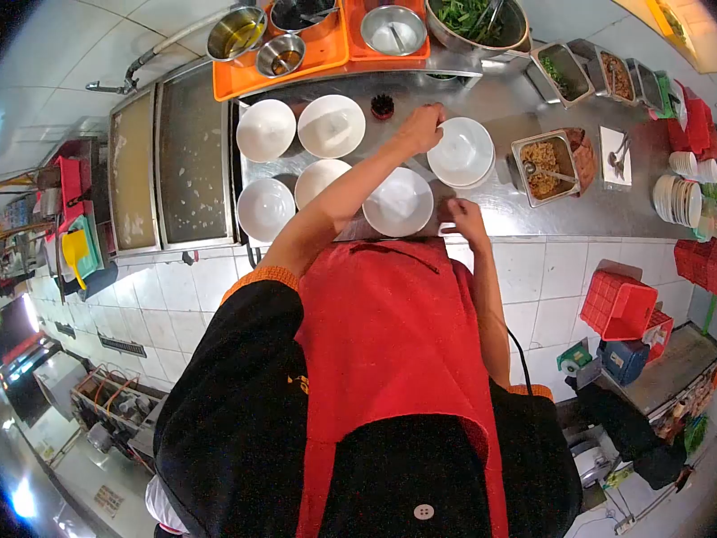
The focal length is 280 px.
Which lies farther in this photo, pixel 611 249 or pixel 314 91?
pixel 611 249

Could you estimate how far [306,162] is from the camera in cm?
66.8

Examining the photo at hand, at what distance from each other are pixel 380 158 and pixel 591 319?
83.44 inches

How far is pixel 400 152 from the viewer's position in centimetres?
43.6

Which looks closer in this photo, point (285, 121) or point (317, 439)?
point (317, 439)

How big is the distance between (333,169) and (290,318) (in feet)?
1.441

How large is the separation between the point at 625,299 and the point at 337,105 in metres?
2.316

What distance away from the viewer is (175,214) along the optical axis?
2.378 feet

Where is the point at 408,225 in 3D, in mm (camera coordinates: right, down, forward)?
(115, -100, 628)

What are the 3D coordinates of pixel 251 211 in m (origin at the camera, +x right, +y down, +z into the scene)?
(-0.274, -0.147, 0.657)

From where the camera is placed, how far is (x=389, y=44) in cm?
43.8

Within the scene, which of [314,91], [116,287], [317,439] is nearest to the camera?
[317,439]

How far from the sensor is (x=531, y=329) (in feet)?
5.476

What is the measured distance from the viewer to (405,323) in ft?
0.979

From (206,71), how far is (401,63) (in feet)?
2.010

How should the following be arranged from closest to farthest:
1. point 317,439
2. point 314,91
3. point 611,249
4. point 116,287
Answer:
1. point 317,439
2. point 314,91
3. point 611,249
4. point 116,287

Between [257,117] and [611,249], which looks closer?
[257,117]

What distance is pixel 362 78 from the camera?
0.573m

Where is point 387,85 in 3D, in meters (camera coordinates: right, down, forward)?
(0.069, -0.463, 0.585)

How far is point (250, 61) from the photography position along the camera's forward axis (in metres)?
0.500

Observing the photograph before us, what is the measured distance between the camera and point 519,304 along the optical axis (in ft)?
5.323

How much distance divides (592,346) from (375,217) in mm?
2300

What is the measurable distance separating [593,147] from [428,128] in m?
0.587
